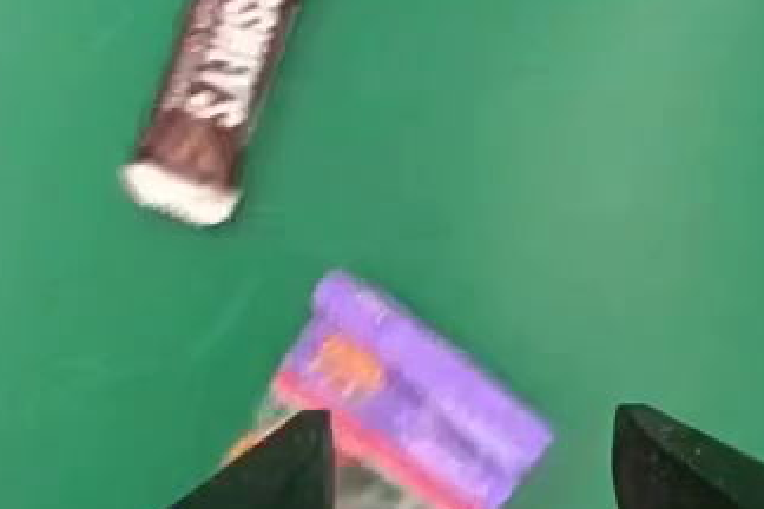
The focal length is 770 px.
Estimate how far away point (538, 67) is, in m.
0.209
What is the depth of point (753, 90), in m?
0.208
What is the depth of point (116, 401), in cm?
21.0
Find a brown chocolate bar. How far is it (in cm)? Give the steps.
Pixel: (206, 133)
Edge pixels: (179, 40), (270, 73)
Size in the image = sqrt((270 - 179)^2 + (73 - 40)^2) = 97 px
Actual size: about 2.5 cm
Depth = focal length * actual size / size in the image = 770 * 2.5 / 97 = 19.8 cm
